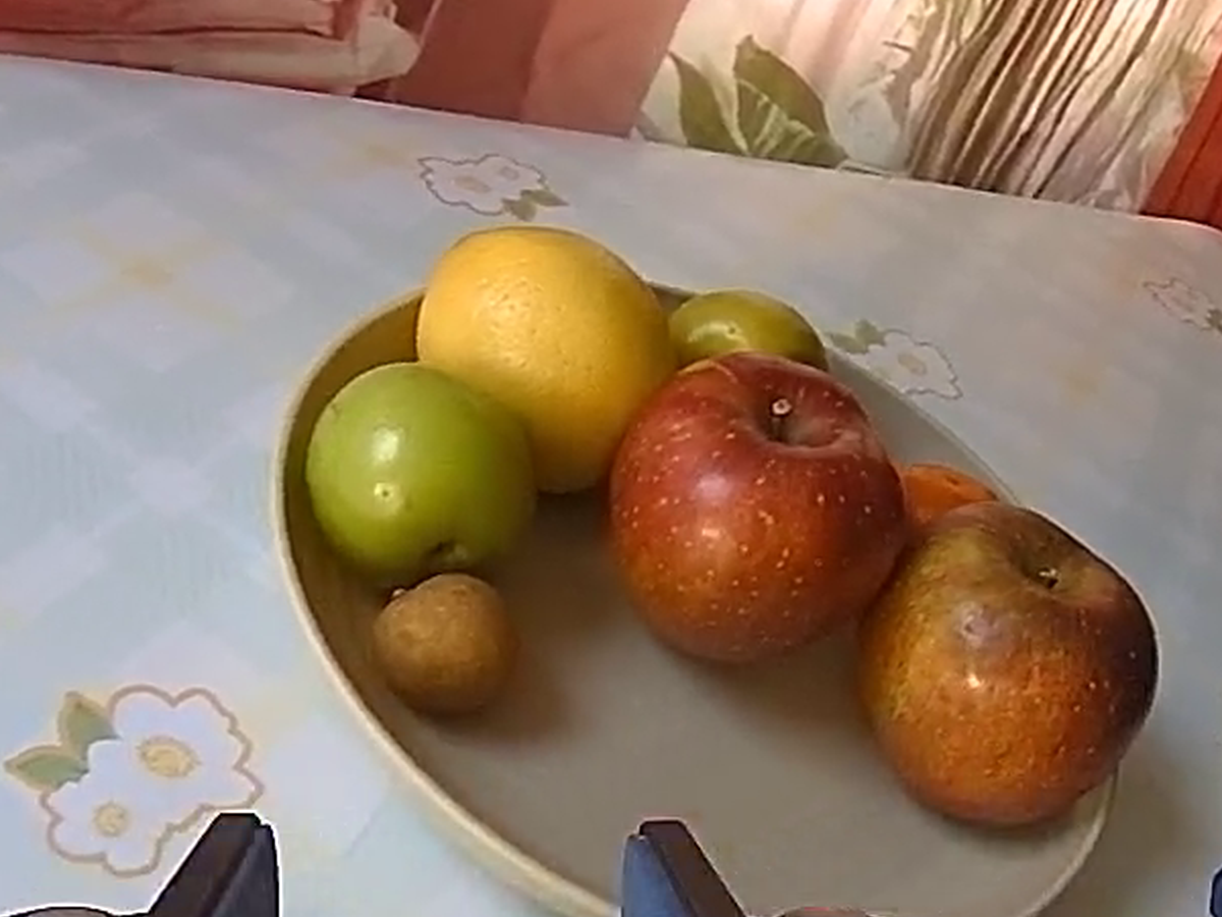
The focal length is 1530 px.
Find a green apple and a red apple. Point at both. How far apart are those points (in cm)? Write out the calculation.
Green apple: pixel (412, 461), depth ≈ 29.2 cm
Red apple: pixel (752, 488), depth ≈ 28.7 cm
Difference across the image ≈ 6.5 cm
Depth difference = 29.2 − 28.7 = 0.5 cm
Straight-line distance = √(difference across the image² + depth difference²) = √(6.5² + 0.5²) = 6.5 cm
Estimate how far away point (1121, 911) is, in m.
0.312
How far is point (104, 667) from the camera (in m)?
0.285
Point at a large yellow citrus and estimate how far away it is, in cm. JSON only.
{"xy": [548, 322], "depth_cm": 32.1}
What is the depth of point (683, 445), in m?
0.294
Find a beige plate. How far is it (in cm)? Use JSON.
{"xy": [603, 736], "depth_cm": 30.4}
